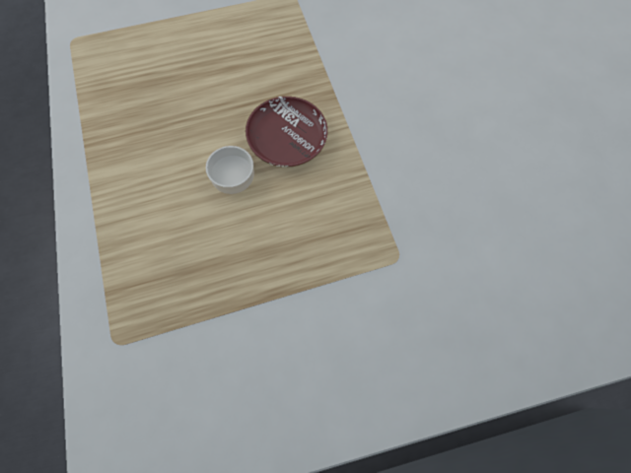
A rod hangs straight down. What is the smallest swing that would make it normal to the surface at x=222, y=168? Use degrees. 0
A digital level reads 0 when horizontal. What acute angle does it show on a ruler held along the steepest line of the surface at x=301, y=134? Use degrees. 0
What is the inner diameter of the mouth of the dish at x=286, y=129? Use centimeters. 9.8
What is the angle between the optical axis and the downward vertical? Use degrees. 21
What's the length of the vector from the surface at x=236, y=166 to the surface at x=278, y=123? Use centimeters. 8.1
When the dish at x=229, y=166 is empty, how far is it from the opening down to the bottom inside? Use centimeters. 1.7
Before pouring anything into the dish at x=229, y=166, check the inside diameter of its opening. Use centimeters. 5.2
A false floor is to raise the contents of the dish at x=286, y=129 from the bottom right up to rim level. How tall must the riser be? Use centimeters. 1.2
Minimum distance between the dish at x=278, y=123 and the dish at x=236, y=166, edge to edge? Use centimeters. 0.7
